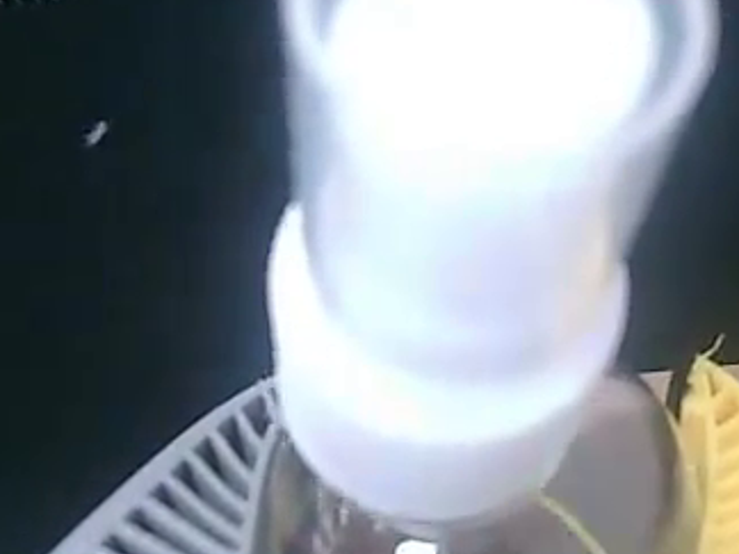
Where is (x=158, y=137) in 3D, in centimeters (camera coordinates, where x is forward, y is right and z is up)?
(28.3, -5.6, 3.7)

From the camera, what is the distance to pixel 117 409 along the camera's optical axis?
9.14 inches

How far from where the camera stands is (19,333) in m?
0.254

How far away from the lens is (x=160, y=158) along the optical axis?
0.911ft

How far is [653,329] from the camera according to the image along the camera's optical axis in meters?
0.210

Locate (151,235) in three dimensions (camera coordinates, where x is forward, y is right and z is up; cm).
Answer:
(26.2, -5.3, 1.0)

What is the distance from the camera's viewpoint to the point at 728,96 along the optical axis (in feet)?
0.794

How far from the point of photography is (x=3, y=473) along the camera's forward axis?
0.230 m

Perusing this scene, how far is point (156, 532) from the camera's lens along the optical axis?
103 millimetres

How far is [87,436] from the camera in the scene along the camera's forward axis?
23.0 centimetres

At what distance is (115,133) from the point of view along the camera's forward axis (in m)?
0.289

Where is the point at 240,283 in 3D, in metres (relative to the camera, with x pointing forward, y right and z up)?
(0.247, -0.030, -0.002)
